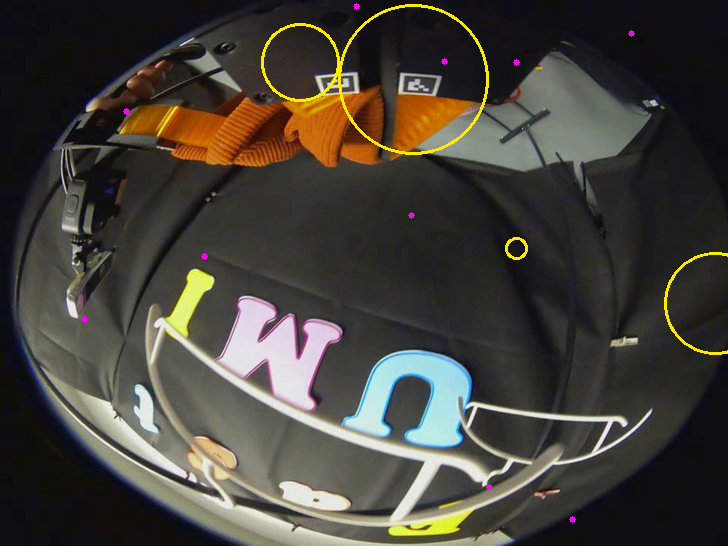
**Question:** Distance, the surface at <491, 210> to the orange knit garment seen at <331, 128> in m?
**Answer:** 0.828 m

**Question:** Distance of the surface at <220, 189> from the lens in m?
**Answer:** 0.981 m

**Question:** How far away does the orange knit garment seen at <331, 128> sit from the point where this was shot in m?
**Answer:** 0.095 m

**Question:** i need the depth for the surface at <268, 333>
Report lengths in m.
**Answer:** 0.614 m

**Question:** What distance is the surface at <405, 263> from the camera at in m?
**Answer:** 0.680 m

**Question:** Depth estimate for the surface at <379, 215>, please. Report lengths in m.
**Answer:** 0.748 m

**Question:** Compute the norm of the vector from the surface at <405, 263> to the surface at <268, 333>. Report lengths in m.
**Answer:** 0.447 m

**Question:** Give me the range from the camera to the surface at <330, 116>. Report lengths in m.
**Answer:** 0.087 m

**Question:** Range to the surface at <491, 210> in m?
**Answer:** 0.753 m

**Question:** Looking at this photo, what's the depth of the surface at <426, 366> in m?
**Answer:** 0.564 m

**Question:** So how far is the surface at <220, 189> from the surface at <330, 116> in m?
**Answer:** 1.200 m

